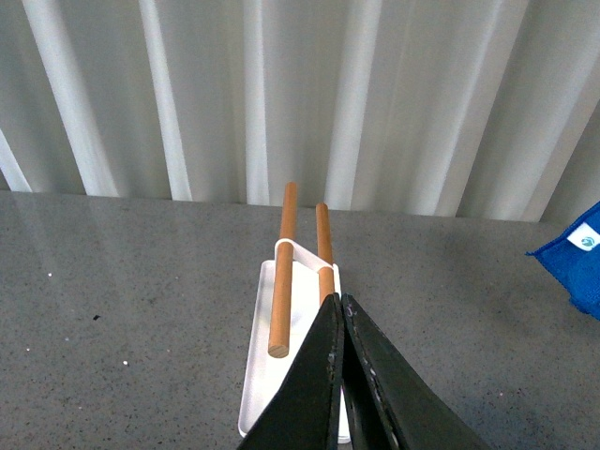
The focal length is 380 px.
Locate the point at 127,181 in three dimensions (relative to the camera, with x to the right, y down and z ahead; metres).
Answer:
(-0.322, -0.092, 0.693)

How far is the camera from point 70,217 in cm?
62.8

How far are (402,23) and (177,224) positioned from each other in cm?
45.6

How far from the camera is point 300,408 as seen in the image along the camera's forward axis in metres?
0.061

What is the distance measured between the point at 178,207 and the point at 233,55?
273 mm

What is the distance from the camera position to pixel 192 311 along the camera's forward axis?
1.512ft

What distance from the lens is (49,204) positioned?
2.165 feet

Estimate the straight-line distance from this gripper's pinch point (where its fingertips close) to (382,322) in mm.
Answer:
381

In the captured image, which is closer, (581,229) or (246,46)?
(581,229)

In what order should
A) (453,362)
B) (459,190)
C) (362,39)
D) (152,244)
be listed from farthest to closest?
(459,190) → (152,244) → (362,39) → (453,362)

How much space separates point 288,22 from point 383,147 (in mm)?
246

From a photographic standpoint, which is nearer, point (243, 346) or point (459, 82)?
point (243, 346)

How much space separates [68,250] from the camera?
0.552 metres

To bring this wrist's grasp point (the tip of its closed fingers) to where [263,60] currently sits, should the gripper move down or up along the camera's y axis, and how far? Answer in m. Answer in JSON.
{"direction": "up", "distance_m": 0.266}

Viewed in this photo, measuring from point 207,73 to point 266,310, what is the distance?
14.99 inches

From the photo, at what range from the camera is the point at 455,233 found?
2.109 feet

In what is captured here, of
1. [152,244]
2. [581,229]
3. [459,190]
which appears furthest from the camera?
[459,190]

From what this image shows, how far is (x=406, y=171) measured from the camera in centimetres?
67.4

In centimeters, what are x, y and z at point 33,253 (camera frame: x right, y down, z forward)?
(-39.0, 3.3, 54.2)

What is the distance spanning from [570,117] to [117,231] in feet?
2.378

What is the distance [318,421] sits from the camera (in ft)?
0.193

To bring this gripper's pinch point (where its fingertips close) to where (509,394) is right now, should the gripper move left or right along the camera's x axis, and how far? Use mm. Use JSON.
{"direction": "right", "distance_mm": 210}

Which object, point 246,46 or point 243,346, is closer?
point 243,346

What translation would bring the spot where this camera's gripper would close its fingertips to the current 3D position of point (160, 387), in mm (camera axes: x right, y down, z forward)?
(-149, 136, 271)

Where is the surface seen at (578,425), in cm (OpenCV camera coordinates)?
(27.4, 19.1, 36.4)

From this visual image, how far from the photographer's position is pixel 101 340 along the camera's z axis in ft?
1.370

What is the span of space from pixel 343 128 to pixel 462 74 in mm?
191
